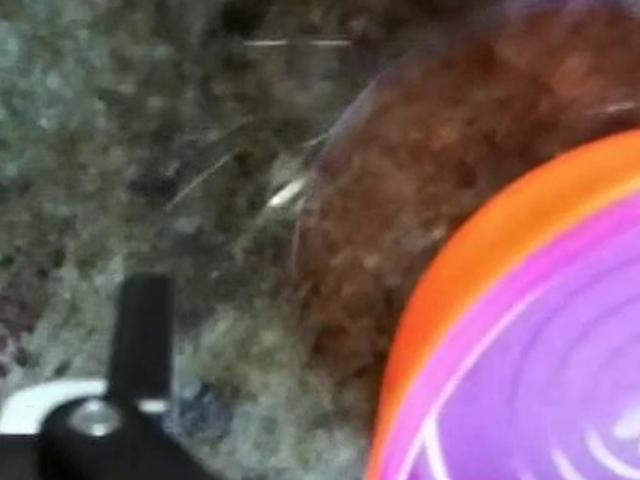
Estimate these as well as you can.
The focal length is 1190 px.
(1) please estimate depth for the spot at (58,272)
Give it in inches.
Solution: about 8.0 in
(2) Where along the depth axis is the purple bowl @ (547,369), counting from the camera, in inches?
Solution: about 8.6 in
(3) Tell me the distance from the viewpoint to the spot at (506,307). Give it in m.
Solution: about 0.157 m
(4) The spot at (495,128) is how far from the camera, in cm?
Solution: about 20.4 cm
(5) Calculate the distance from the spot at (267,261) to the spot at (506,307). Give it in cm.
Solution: about 6.1 cm
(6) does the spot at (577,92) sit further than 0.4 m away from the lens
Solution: no
